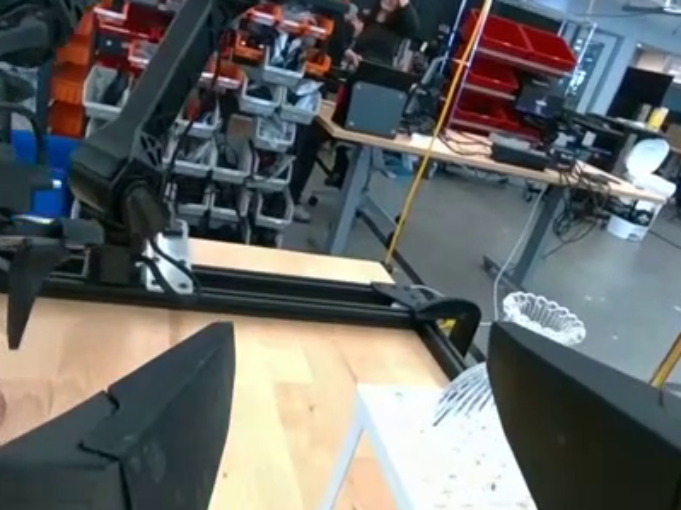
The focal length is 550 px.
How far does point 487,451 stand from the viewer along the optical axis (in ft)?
1.00

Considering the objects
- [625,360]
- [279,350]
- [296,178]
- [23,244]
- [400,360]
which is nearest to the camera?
[23,244]

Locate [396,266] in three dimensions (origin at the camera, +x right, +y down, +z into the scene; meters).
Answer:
(0.300, 0.065, 3.031)

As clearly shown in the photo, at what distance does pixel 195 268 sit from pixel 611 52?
538.7 cm

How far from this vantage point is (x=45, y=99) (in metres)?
2.20

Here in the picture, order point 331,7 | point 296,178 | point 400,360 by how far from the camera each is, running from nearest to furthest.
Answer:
1. point 400,360
2. point 331,7
3. point 296,178

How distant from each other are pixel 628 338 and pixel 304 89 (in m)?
2.15

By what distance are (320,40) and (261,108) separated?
13.46 inches

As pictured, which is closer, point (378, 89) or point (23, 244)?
point (23, 244)

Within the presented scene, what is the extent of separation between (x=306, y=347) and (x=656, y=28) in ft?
18.47

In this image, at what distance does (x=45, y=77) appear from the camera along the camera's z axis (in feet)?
7.17

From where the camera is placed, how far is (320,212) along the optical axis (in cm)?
335.1

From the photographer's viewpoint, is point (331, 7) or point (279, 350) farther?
point (331, 7)

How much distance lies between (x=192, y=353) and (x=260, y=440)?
0.39 m

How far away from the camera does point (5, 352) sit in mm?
454

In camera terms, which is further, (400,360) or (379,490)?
(400,360)

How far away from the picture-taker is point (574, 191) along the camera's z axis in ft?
9.88

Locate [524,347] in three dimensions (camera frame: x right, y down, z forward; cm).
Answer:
(3.0, 1.5, 9.4)

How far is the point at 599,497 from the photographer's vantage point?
0.07 meters

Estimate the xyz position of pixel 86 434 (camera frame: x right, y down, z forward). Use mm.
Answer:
(-29, 20, 61)

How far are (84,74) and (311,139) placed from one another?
3.004 ft

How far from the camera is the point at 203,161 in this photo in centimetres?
213.7

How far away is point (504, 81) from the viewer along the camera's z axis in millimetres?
4954
